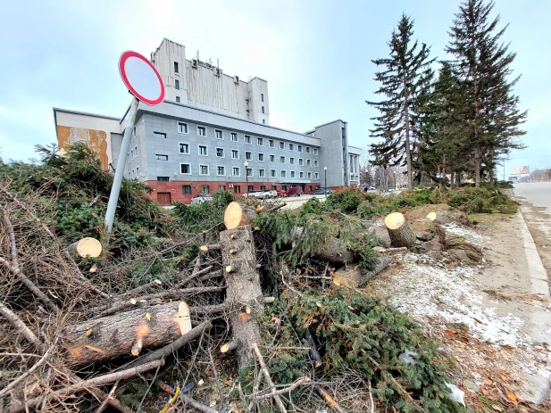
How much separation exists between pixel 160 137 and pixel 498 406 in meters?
29.6

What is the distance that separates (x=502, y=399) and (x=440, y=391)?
68 cm

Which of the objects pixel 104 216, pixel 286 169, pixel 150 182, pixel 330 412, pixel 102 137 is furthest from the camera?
pixel 286 169

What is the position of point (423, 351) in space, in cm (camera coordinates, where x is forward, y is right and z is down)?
(184, 121, 118)

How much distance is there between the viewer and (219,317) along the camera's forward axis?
2318mm

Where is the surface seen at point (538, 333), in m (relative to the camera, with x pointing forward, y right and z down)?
(2.51, 2.92, 1.41)

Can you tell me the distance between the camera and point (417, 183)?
19666mm

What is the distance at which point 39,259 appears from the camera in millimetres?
2252

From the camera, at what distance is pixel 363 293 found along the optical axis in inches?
95.1

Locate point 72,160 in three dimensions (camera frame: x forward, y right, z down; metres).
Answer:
(4.27, -3.87, -0.88)

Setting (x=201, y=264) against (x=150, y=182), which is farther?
(x=150, y=182)

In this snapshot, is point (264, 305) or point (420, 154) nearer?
point (264, 305)

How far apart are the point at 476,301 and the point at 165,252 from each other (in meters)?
4.63

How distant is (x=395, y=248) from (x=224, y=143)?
29643 millimetres

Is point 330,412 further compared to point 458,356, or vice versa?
point 458,356

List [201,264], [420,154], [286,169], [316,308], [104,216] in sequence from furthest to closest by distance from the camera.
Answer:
1. [286,169]
2. [420,154]
3. [104,216]
4. [201,264]
5. [316,308]

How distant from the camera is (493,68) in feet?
50.4

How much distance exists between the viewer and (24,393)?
1355 mm

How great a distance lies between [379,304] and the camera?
232cm

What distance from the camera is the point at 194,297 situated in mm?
2668

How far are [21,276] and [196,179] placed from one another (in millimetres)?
27782

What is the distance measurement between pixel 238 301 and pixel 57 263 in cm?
198

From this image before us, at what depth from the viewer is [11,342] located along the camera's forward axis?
1.64 m
